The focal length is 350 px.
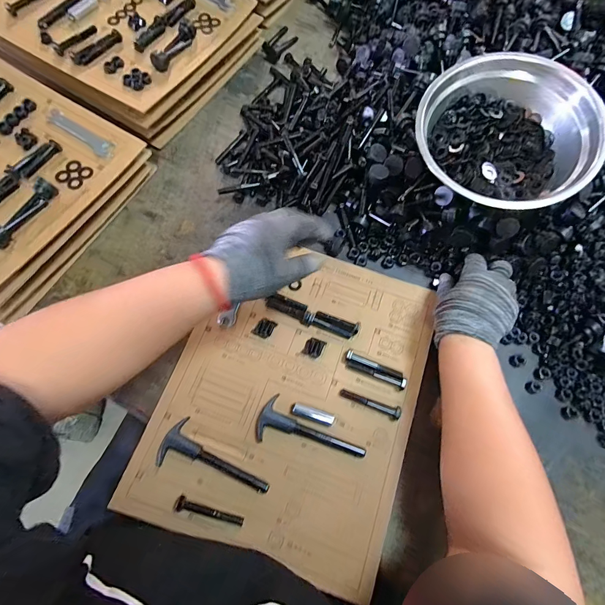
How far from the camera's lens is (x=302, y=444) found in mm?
420

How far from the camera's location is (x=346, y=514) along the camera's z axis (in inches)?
15.70

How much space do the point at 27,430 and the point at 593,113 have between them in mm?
622

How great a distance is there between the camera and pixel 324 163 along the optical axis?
0.495 m

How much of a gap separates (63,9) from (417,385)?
79.0cm

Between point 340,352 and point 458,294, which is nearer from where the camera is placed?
point 458,294

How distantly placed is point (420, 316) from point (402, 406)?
12.5 centimetres

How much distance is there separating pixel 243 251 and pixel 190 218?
0.785 feet

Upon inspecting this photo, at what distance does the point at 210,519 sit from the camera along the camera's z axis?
0.391 metres

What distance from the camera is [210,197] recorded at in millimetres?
531

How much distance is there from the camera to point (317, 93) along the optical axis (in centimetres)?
53.5

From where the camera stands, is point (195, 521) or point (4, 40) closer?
point (195, 521)

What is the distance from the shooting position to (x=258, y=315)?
1.546 feet

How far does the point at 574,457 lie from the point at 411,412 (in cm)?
21.1

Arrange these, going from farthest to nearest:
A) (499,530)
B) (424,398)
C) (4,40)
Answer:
(4,40) > (424,398) > (499,530)

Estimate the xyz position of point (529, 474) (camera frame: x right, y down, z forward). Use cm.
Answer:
(20.1, 15.2, 30.7)

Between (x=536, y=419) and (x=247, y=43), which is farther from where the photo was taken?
(x=247, y=43)

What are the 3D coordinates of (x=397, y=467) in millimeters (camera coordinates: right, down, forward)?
(114, 197, 416)

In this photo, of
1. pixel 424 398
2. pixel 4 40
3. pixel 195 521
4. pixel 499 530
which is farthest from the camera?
pixel 4 40

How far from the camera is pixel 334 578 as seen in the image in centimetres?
37.5

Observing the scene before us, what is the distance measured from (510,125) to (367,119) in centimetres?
19.2

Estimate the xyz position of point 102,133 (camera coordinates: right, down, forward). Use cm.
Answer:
(-28.3, -23.9, 49.1)

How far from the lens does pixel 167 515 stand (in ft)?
1.272
